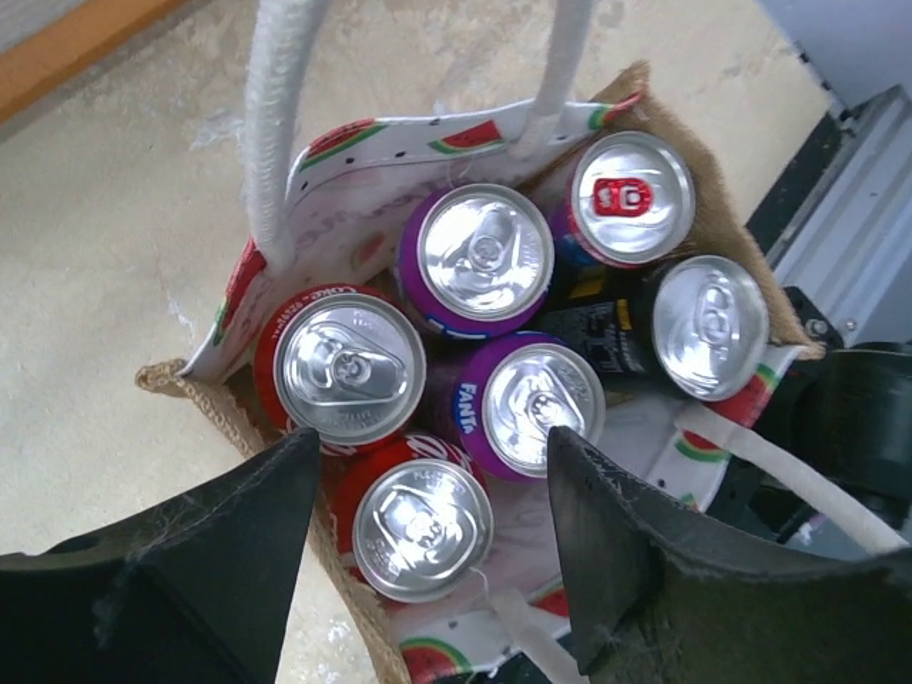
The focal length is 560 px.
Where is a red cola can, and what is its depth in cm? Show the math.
Position in the image: (421, 527)
Edges: (377, 449), (449, 591)
Span in pixels = sqrt((449 - 377)**2 + (591 - 449)**2) = 159 px
Actual span ~ 5.9 cm
Distance from the camera = focal length * actual span / span in pixels = 560 * 5.9 / 159 = 20.8 cm
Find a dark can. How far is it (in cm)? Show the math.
Position in the image: (708, 327)
Edges: (642, 271), (663, 388)
Span in pixels = sqrt((663 - 642)**2 + (388 - 271)**2) = 119 px
Actual span ~ 4.6 cm
Distance from the camera = focal length * actual span / span in pixels = 560 * 4.6 / 119 = 21.6 cm
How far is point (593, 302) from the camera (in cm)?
24.0
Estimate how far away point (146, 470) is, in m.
0.282
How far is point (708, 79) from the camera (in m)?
0.394
